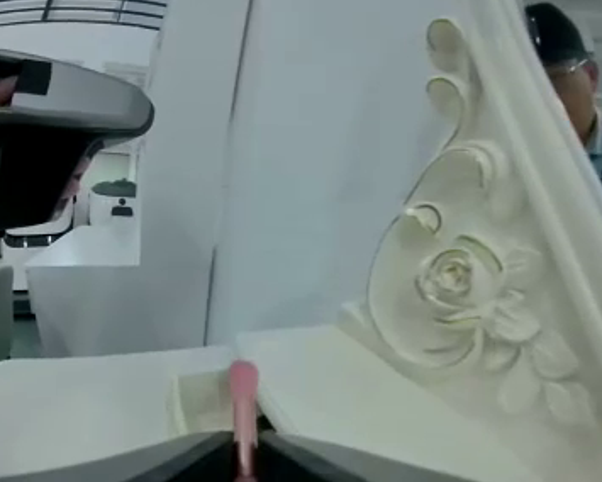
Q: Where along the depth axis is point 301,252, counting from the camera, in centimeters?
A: About 44.7 centimeters
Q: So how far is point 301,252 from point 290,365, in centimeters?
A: About 27.0 centimeters
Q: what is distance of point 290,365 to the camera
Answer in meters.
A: About 0.189 meters
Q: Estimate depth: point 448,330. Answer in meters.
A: About 0.184 meters
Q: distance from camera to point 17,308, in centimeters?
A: About 105.7 centimeters
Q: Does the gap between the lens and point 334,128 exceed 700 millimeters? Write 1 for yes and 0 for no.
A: 0
